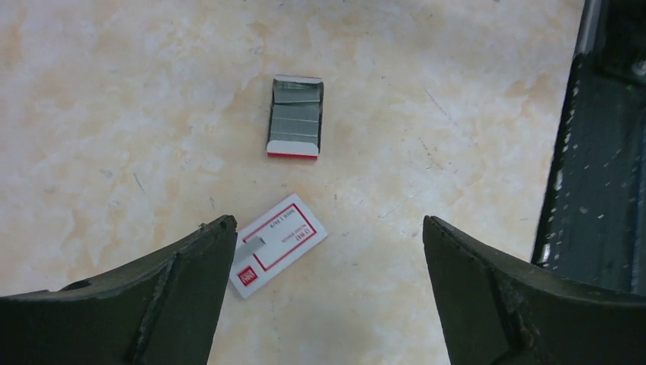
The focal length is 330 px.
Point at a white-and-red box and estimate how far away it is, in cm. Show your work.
Pixel: (286, 232)
Endpoints: (253, 222), (286, 266)
Apparent size = √((286 - 253)² + (266 - 222)²) = 55 px
True size ≈ 3.9 cm
Distance from the camera = focal length · true size / apparent size = 330 · 3.9 / 55 = 23.4 cm
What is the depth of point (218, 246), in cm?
12.5
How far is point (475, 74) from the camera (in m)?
0.296
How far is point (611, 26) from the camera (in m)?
0.317
